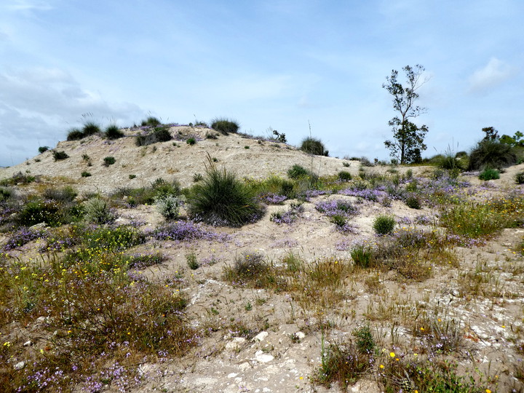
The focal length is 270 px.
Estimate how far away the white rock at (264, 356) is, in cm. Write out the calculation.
Edge pixels: (255, 353), (272, 360)
Real size ≈ 23.5 cm
Size in the image = √((272 − 255)² + (360 − 353)²) = 18 px
Distance = focal length × real size / size in the image = 270 × 23.5 / 18 = 352.5 cm
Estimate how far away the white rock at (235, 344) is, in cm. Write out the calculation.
Edge pixels: (227, 349), (244, 337)
Real size ≈ 29.1 cm
Size in the image = √((244 − 227)² + (349 − 337)²) = 21 px
Distance = focal length × real size / size in the image = 270 × 29.1 / 21 = 374.1 cm
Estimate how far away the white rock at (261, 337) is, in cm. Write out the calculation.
Edge pixels: (255, 341), (267, 331)
Real size ≈ 20.5 cm
Size in the image = √((267 − 255)² + (341 − 331)²) = 16 px
Distance = focal length × real size / size in the image = 270 × 20.5 / 16 = 345.9 cm
